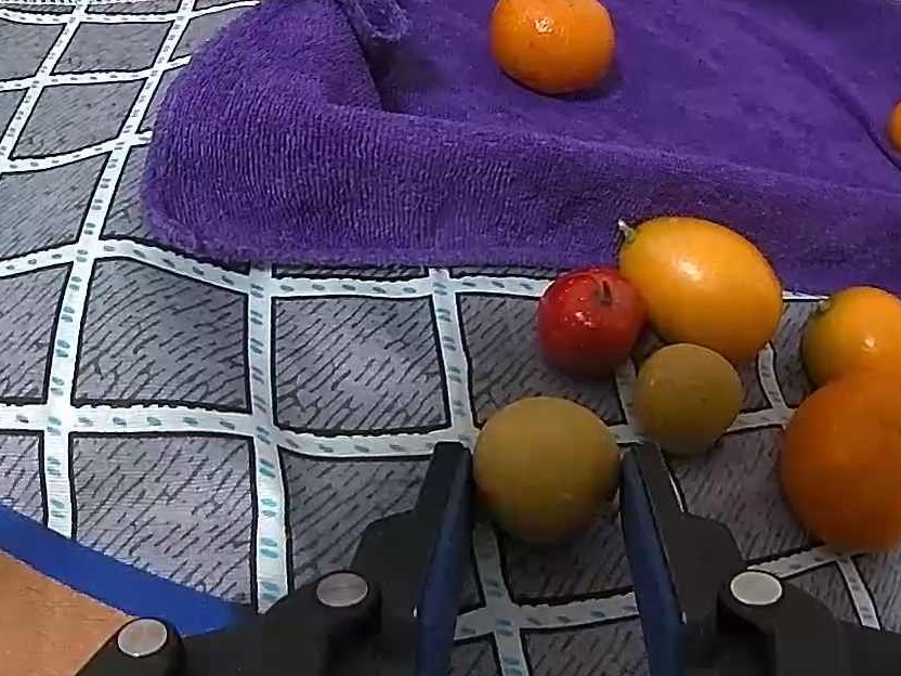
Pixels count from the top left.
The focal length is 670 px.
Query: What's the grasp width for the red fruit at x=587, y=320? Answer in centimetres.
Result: 2.5 cm, roughly.
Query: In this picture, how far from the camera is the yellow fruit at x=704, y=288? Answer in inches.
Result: 5.8 in, roughly.
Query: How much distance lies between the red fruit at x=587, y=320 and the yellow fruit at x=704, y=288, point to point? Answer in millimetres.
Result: 28 mm or so.
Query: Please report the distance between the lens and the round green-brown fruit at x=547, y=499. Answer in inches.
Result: 4.3 in, roughly.
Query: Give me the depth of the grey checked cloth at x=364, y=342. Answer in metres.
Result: About 0.139 m from the camera.
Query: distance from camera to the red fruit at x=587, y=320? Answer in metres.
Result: I'd say 0.142 m.
